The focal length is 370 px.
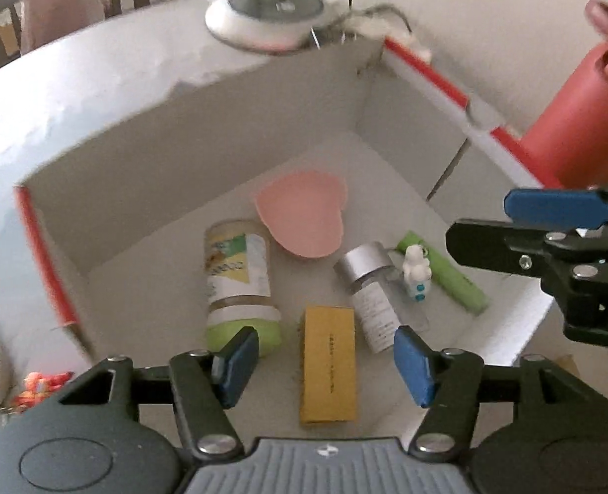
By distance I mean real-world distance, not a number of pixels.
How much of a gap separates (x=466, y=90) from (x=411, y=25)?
166mm

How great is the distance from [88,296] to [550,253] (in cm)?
25.7

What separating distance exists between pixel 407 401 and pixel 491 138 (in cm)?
18.9

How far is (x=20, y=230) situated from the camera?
0.243 metres

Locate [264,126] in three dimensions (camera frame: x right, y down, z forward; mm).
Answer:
(-29, -86, 257)

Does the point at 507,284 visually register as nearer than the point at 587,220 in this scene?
No

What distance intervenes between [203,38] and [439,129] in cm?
31.2

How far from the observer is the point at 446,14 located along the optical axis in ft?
1.450

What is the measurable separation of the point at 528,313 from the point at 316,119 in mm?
214

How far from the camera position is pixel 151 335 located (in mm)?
224

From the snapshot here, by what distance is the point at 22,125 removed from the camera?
0.960 feet

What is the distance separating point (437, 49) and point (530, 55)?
154 mm

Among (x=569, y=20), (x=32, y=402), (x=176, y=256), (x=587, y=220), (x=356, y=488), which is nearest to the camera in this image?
(x=356, y=488)

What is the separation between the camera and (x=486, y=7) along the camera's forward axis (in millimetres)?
387

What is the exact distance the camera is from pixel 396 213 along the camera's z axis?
30.2 centimetres

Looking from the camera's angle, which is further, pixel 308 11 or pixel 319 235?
pixel 308 11

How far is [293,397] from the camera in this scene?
0.725 feet

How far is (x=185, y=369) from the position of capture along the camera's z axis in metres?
0.091

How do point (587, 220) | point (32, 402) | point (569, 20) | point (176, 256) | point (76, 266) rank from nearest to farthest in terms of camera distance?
point (587, 220) < point (32, 402) < point (76, 266) < point (176, 256) < point (569, 20)

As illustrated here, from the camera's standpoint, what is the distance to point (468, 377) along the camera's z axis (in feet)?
0.273

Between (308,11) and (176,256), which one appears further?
(308,11)

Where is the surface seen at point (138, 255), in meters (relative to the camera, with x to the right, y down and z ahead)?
(-0.119, 0.006, 0.249)

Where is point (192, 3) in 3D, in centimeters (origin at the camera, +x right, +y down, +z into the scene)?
(-16.7, -35.3, 44.0)
